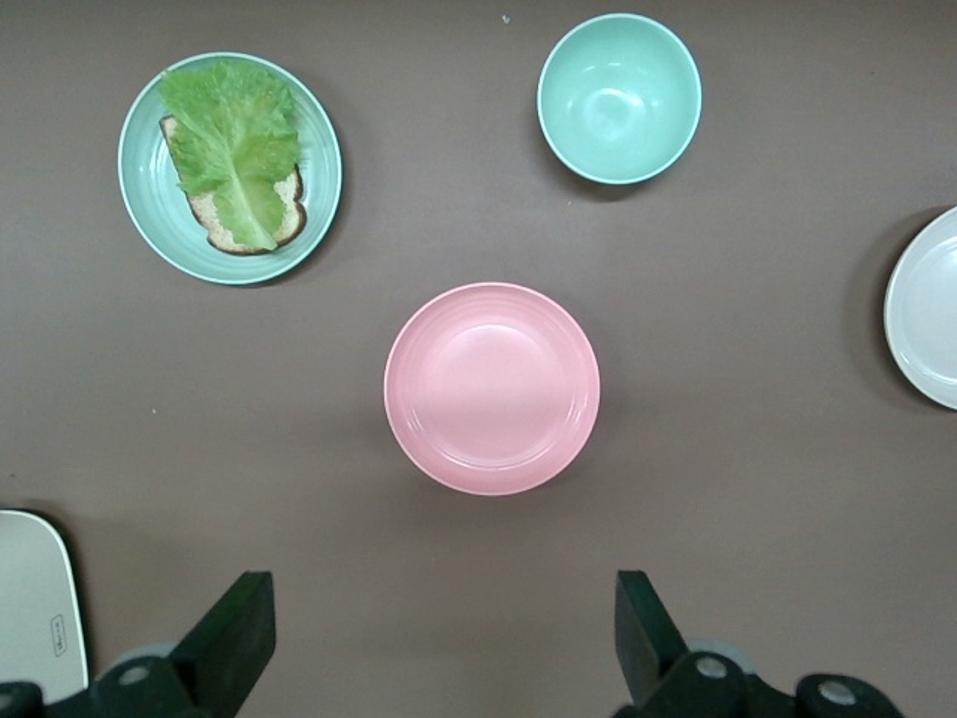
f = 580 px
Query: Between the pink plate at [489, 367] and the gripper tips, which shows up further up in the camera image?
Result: the pink plate at [489, 367]
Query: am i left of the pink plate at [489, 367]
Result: yes
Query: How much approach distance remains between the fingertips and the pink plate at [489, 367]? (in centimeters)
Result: 39.2 cm
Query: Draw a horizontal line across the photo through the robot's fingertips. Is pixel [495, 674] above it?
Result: no
